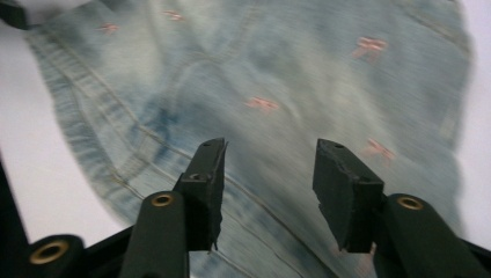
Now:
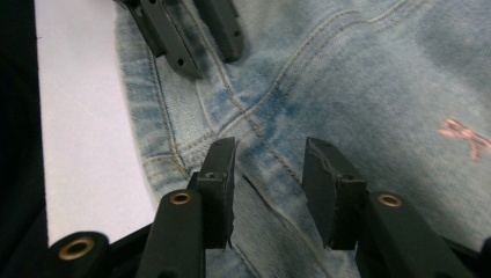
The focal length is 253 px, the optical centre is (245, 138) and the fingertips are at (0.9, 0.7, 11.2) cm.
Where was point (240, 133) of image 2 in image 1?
[149, 147]
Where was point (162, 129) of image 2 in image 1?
[102, 163]
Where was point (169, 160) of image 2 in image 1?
[110, 179]
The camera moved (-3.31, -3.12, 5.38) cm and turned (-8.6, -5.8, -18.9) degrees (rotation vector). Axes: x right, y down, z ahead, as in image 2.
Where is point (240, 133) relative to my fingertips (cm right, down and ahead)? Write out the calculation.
Match in image 1: (149, 147)
Lens distortion: small
Without the rotation = (149, 147) rotated by (8.6, 5.8, 18.9) degrees = (184, 83)
Disparity in x = 184 - 240 = -56 px
Pixels from centre = 184 - 245 = -61 px
Depth = (focal length × move right - pixels from centre × move ahead) / disparity = (253 × (-3.31) - (-61) × 5.38) / (-56) = (-837.43 - (-328.18)) / (-56) = -509.25 / (-56) = 9.1 cm
Right of the camera = (x - centre x) × depth / focal length = (240 - 245) × 9.1 / 253 = -0.2 cm
Down from the camera = (y - centre y) × depth / focal length = (133 - 138) × 9.1 / 253 = -0.2 cm
Offset = (right, down, depth) - fingertips = (-0.2, -0.2, 9.1) - (0.9, 0.7, 11.2) = (-1.1, -0.9, -2.1) cm
Between the fingers? maybe
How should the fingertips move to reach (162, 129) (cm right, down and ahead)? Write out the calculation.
Match in image 1: (102, 163)
Lens distortion: small
Without the rotation = (102, 163) rotated by (8.6, 5.8, 18.9) degrees = (138, 84)
Disparity in y = 84 - 129 = -45 px
Pixels from centre = 84 - 138 = -54 px
Depth = (focal length × move down - pixels from centre × move ahead) / disparity = (253 × (-3.12) - (-54) × 5.38) / (-45) = (-789.36 - (-290.52)) / (-45) = -498.84 / (-45) = 11.1 cm
Right of the camera = (x - centre x) × depth / focal length = (162 - 245) × 11.1 / 253 = -3.6 cm
Down from the camera = (y - centre y) × depth / focal length = (129 - 138) × 11.1 / 253 = -0.4 cm
Offset = (right, down, depth) - fingertips = (-3.6, -0.4, 11.1) - (0.9, 0.7, 11.2) = (-4.5, -1.1, -0.1) cm
Between the fingers? maybe
